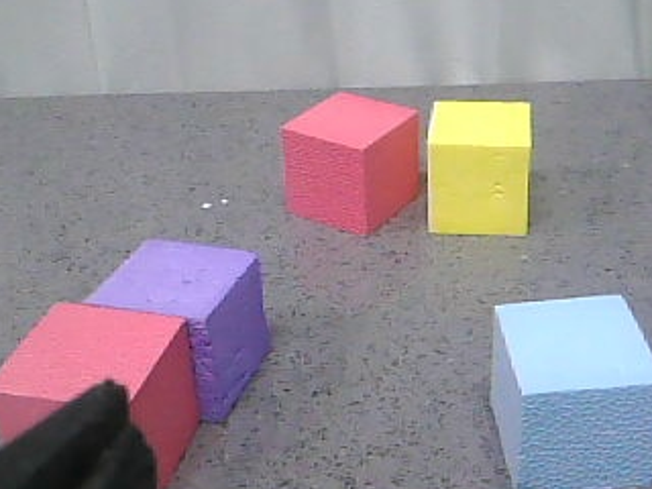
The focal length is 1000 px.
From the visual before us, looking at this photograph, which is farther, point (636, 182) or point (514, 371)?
point (636, 182)

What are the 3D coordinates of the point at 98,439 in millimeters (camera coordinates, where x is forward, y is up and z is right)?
(98, -18, -21)

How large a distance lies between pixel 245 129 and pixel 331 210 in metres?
0.161

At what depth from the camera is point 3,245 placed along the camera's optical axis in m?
0.626

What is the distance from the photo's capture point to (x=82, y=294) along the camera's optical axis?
0.574 m

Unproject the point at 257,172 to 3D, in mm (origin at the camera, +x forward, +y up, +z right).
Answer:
(686, 49, -46)

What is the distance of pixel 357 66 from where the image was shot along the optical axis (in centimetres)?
79.6

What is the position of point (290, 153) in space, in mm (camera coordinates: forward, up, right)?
(609, 55, -21)

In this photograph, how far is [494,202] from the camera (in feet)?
1.918

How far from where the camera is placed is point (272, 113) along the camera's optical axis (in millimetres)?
768

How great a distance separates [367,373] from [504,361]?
0.096 meters

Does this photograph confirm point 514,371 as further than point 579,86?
No

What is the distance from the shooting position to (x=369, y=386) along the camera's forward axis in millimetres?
488

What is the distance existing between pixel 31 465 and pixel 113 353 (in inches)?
13.49

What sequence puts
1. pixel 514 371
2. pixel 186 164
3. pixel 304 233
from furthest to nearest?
pixel 186 164 > pixel 304 233 > pixel 514 371

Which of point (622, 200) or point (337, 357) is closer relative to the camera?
point (337, 357)

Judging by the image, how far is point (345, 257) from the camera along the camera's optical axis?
0.588 meters

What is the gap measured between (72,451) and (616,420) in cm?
33.7

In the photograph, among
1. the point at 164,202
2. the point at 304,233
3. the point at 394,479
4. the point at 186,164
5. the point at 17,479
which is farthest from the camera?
the point at 186,164

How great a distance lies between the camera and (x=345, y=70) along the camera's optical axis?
2.620 feet

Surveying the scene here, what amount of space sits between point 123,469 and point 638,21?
74.0 centimetres

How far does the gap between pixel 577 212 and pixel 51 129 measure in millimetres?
391

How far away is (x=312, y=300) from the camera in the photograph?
1.813 feet
